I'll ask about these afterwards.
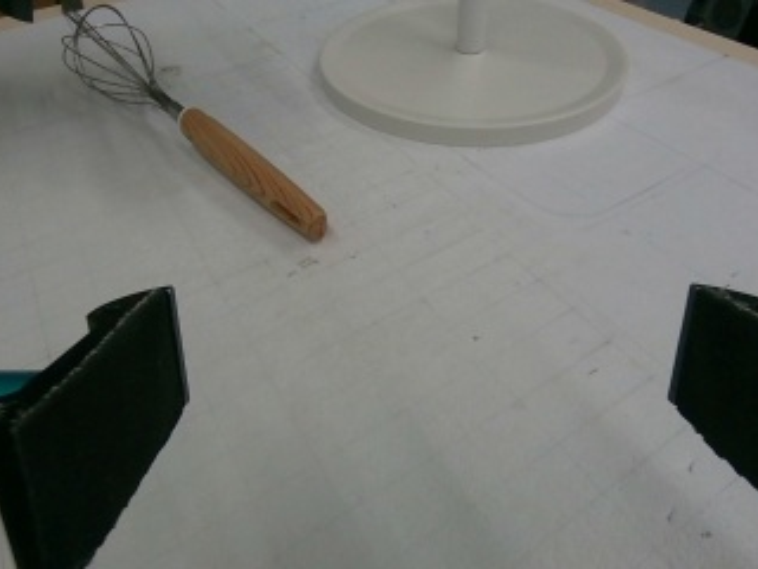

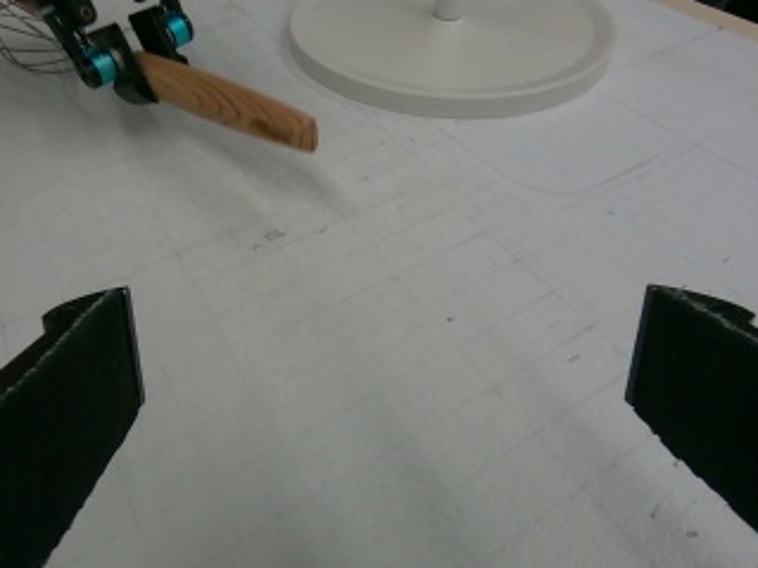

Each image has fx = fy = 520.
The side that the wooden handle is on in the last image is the left.
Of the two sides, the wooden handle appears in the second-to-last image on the left.
